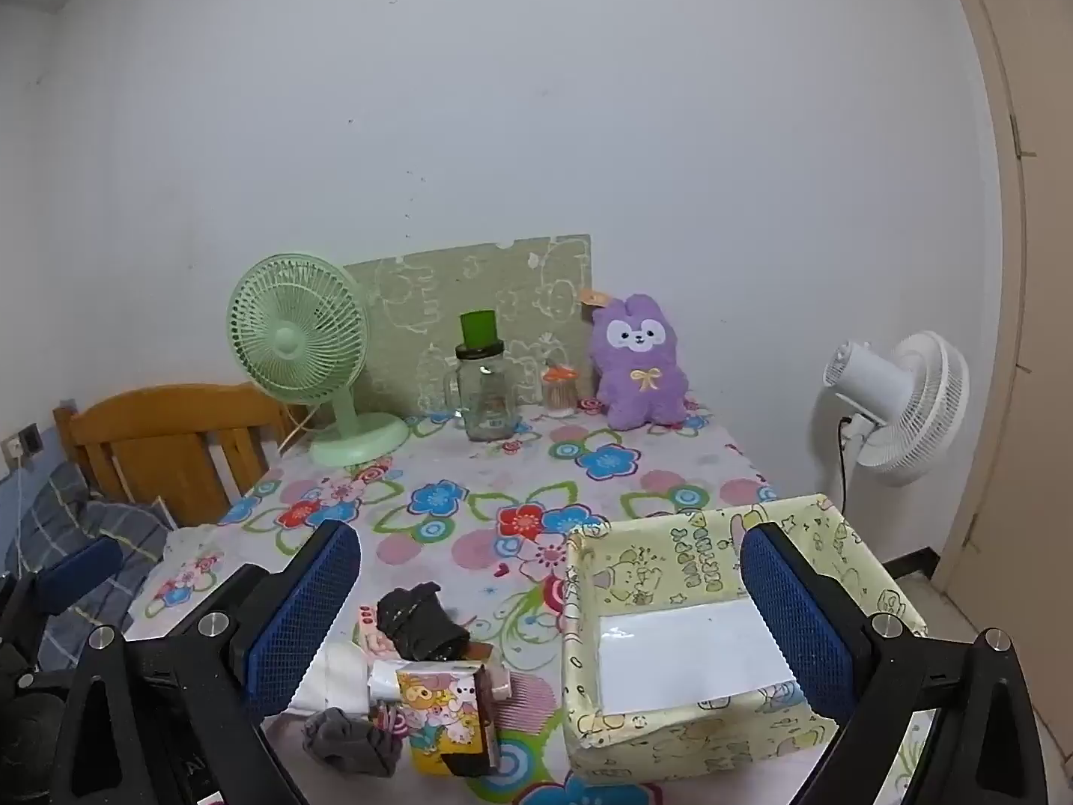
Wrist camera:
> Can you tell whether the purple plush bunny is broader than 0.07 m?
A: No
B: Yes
B
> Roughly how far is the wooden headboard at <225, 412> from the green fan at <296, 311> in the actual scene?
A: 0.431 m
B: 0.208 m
A
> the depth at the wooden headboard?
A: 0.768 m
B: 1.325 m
A
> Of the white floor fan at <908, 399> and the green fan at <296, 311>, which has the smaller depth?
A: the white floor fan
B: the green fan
B
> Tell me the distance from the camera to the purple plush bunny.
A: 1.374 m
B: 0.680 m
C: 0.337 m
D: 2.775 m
B
